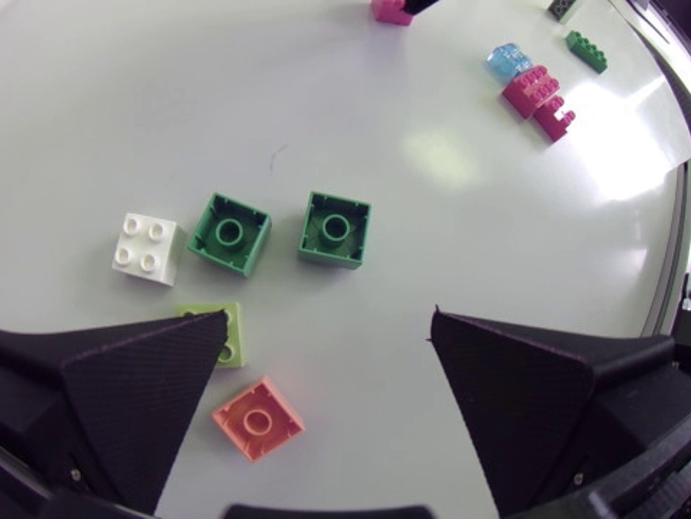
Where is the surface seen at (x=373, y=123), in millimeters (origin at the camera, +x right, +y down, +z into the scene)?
(19, -88, 200)

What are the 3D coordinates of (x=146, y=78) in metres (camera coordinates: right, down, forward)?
(-0.146, -0.131, 0.180)

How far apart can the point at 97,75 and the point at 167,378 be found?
254 millimetres

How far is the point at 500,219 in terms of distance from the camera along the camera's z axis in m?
0.202

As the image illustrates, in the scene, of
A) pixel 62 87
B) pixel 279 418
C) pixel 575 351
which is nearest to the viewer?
pixel 575 351

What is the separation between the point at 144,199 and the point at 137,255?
4.4cm

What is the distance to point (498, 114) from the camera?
0.736 ft

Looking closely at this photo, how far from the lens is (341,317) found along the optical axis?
17.2 centimetres

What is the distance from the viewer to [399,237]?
187mm

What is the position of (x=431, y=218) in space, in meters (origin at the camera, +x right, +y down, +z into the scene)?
(0.052, -0.024, 0.193)

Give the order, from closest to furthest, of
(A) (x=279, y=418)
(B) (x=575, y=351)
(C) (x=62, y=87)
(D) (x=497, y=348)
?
1. (B) (x=575, y=351)
2. (D) (x=497, y=348)
3. (A) (x=279, y=418)
4. (C) (x=62, y=87)

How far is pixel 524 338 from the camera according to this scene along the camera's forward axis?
0.067 meters

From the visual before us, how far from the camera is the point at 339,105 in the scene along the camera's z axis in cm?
19.9

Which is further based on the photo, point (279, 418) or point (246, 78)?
point (246, 78)

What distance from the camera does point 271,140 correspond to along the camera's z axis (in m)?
0.186

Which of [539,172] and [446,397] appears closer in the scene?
[446,397]

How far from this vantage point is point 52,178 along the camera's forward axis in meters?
0.154

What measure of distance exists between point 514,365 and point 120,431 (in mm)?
91

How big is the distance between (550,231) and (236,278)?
0.217 metres

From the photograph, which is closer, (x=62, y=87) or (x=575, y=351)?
(x=575, y=351)

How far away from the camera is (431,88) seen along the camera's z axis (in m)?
0.217

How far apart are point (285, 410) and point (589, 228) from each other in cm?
26.3
